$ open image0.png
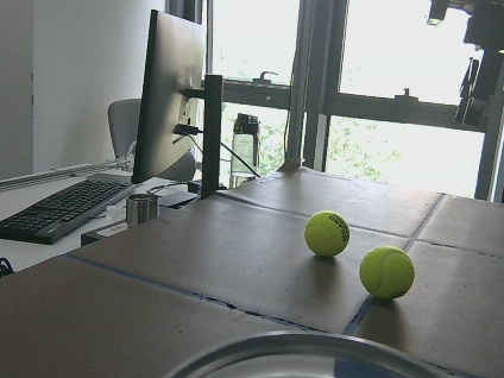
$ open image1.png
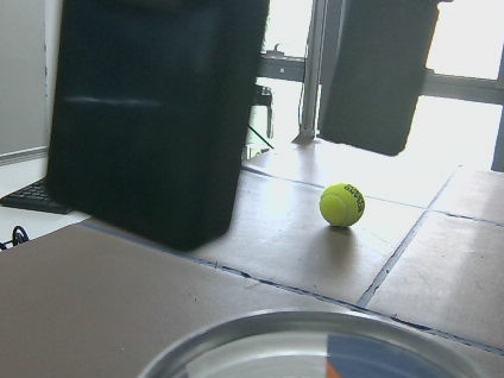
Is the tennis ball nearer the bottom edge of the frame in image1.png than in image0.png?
no
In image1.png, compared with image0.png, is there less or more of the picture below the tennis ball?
more
